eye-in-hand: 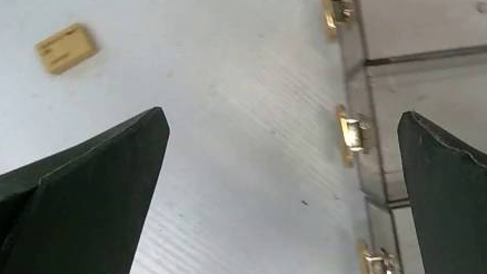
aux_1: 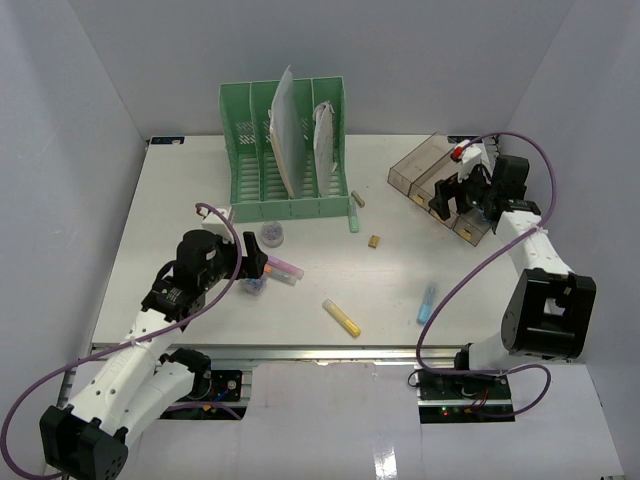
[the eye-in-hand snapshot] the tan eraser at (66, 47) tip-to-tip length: 3.6 centimeters
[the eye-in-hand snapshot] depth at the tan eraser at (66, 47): 28.8 centimeters
